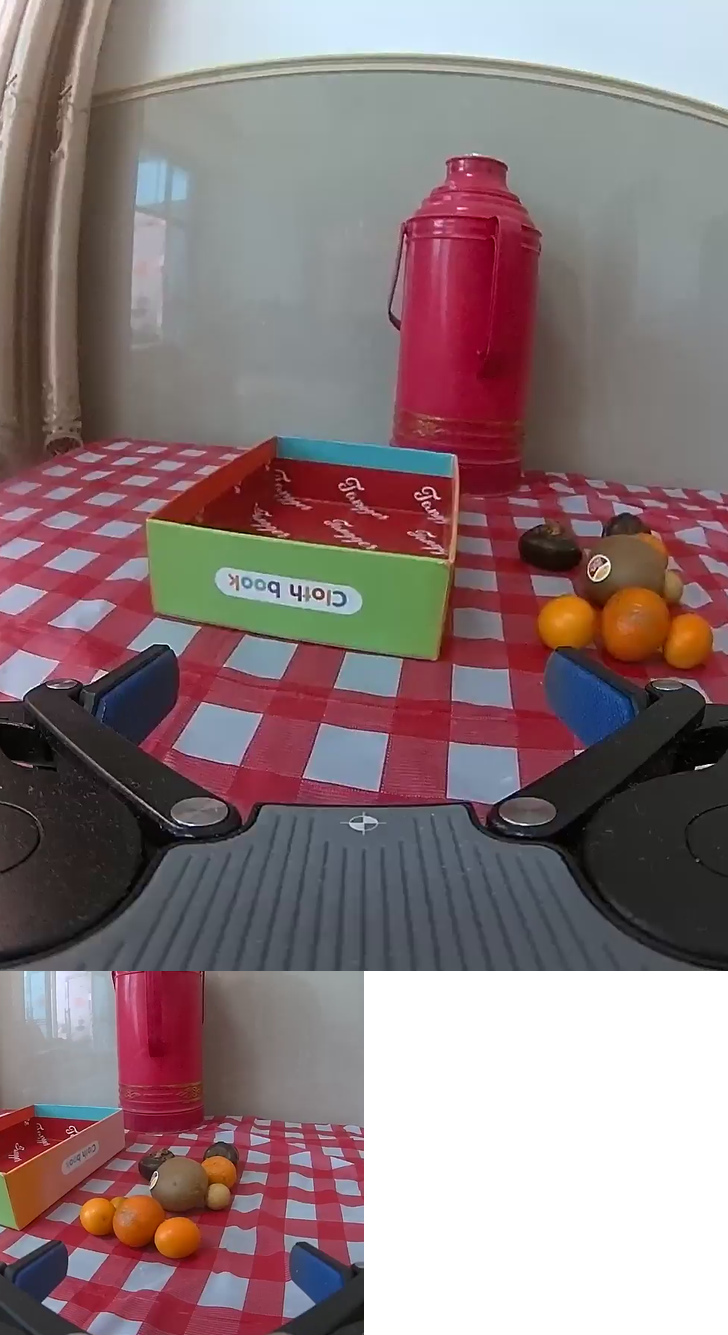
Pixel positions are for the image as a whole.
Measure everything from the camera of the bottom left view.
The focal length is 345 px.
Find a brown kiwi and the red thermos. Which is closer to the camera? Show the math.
Brown kiwi: at (182, 1189), depth ≈ 29.9 cm
Red thermos: at (161, 1034), depth ≈ 47.3 cm
Depths: 29.9 < 47.3
Closer to the camera: brown kiwi
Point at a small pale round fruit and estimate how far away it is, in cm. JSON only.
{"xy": [217, 1196], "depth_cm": 30.9}
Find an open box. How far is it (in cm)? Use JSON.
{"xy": [22, 1168], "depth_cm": 27.8}
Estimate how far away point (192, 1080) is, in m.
0.535
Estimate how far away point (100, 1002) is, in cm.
64.0
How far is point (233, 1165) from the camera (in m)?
0.345
